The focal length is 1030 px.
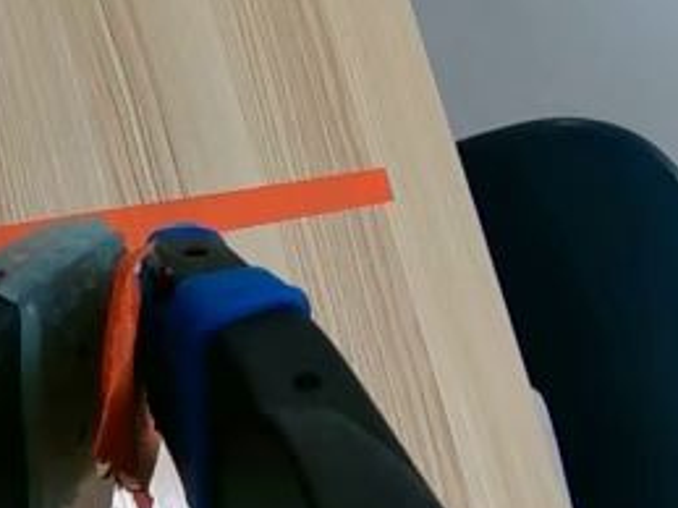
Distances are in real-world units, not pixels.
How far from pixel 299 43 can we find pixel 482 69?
810 mm

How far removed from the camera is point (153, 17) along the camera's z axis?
0.519 m

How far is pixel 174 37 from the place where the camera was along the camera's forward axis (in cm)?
52.3

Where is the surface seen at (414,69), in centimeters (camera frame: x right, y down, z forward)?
(4.5, -11.3, 63.3)

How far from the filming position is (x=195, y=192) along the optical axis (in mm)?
510

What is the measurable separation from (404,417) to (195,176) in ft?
0.568

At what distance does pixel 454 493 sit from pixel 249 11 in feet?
0.940

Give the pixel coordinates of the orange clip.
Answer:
(124, 404)

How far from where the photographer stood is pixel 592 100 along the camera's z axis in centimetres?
136.0

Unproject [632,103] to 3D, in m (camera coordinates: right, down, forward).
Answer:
(0.371, -0.193, 1.349)

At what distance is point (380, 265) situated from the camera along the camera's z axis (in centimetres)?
57.6

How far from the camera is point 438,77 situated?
1387mm

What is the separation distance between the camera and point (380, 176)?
59.2cm

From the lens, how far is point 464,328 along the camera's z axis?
0.605 meters

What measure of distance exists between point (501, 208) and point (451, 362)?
0.118m
